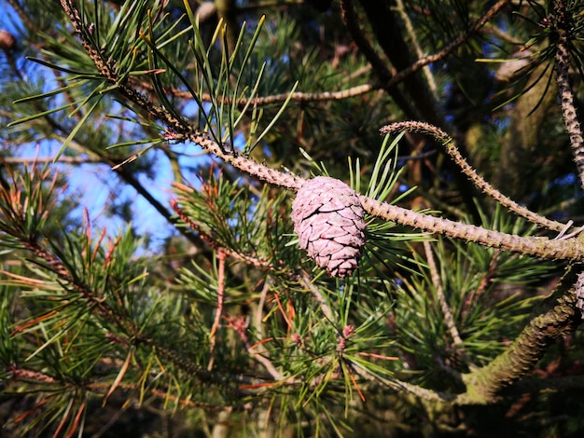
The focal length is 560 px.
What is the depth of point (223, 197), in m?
0.378
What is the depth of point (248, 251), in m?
0.380
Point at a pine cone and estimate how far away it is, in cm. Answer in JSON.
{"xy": [329, 225], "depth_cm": 23.3}
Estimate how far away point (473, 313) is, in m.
0.412
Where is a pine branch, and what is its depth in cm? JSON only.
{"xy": [276, 96], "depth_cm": 38.0}
